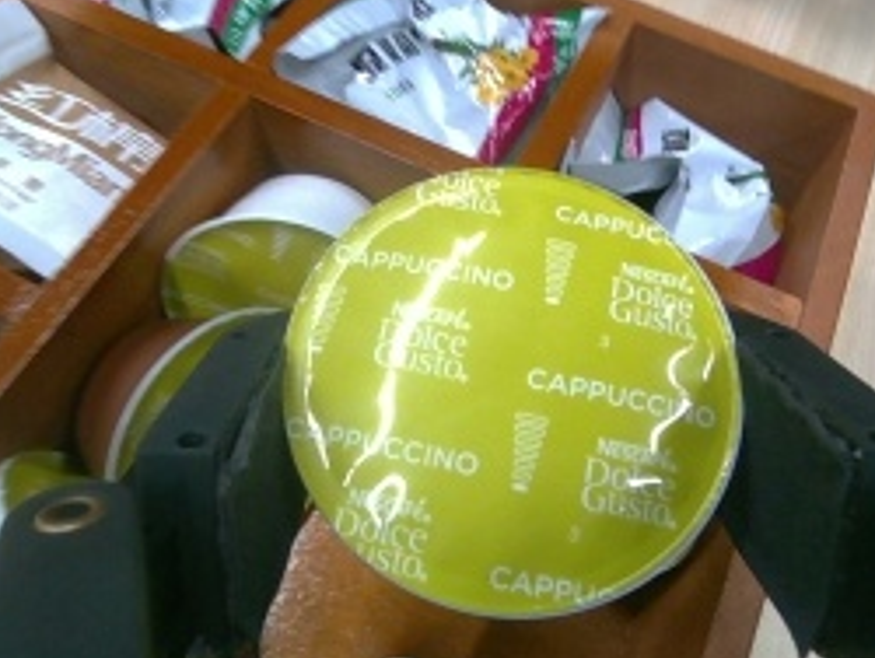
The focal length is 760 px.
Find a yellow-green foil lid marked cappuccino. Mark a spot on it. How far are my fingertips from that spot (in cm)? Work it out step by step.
Where the fingertips would meet: at (495, 369), depth ~ 11.4 cm
Yellow-green foil lid marked cappuccino: at (516, 376), depth ~ 8.2 cm
Forward = object depth - fingertip depth = 8.2 - 11.4 = -3.2 cm
Right of the fingertips ~ 0.0 cm
Down from the fingertips ~ -0.1 cm
Straight-line distance = sqrt(forward**2 + right**2 + down**2) = sqrt((-3.2)**2 + 0.0**2 + (-0.1)**2) = 3.2 cm
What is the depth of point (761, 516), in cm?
8.3
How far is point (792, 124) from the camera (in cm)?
17.7
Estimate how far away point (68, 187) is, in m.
0.157
